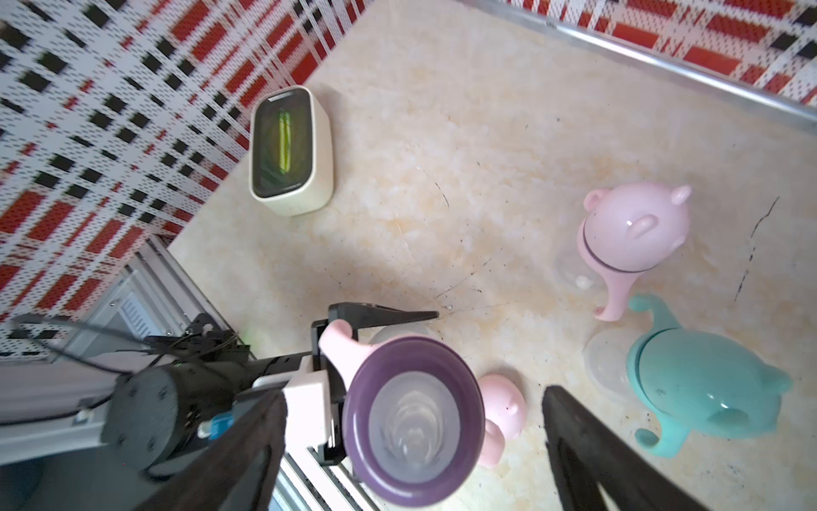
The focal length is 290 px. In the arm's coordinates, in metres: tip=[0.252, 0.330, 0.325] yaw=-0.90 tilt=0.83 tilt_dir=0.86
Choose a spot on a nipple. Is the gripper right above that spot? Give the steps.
Nipple: pixel (413, 420)
Going straight down, the gripper lands at: (425, 404)
Error right in the picture ~ -0.006 m
Error up in the picture ~ -0.006 m
Picture right, in the arm's axes = (cos(yaw), sin(yaw)) = (cos(-0.90), sin(-0.90)) = (0.622, -0.783)
Picture up, in the arm's axes = (-sin(yaw), cos(yaw)) = (0.783, 0.622)
Move = error right * picture right + error up * picture up = -0.006 * (0.622, -0.783) + (-0.006) * (0.783, 0.622) = (-0.008, 0.001) m
New position = tip + move = (0.252, 0.330) + (-0.008, 0.001) = (0.244, 0.331) m
Length of the move = sqrt((-0.008)**2 + 0.001**2) = 0.008 m
Lined up (within 0.02 m)? 0.008 < 0.02, so yes
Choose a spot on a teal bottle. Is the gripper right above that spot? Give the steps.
Teal bottle: pixel (703, 388)
Going straight down, the gripper lands at: (425, 404)
Error right in the picture ~ 0.169 m
Error up in the picture ~ 0.002 m
Picture right, in the arm's axes = (cos(yaw), sin(yaw)) = (cos(-0.90), sin(-0.90)) = (0.622, -0.783)
Picture up, in the arm's axes = (-sin(yaw), cos(yaw)) = (0.783, 0.622)
Move = error right * picture right + error up * picture up = 0.169 * (0.622, -0.783) + 0.002 * (0.783, 0.622) = (0.107, -0.131) m
New position = tip + move = (0.252, 0.330) + (0.107, -0.131) = (0.359, 0.199) m
Length of the move = sqrt(0.107**2 + (-0.131)**2) = 0.169 m
Lined up (within 0.02 m)? 0.169 >= 0.02, so no
